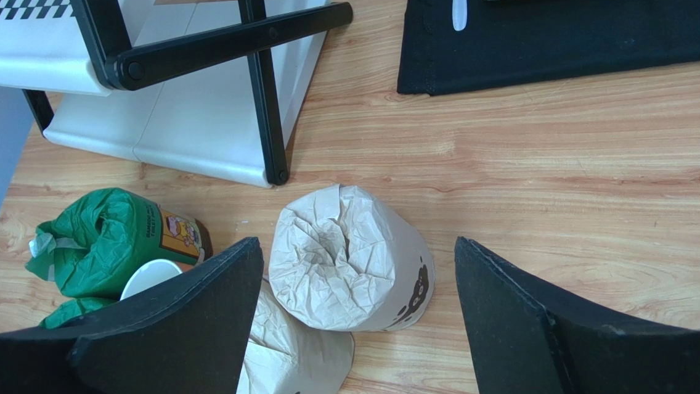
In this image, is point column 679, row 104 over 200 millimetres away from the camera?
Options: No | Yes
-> Yes
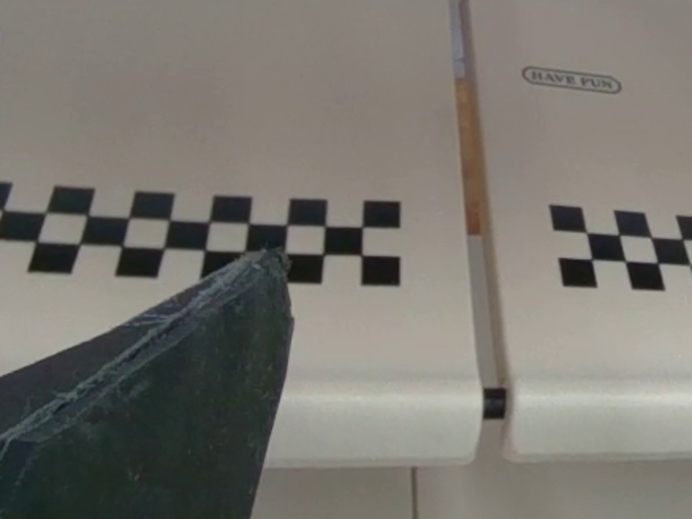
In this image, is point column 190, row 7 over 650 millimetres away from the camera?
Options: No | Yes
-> No
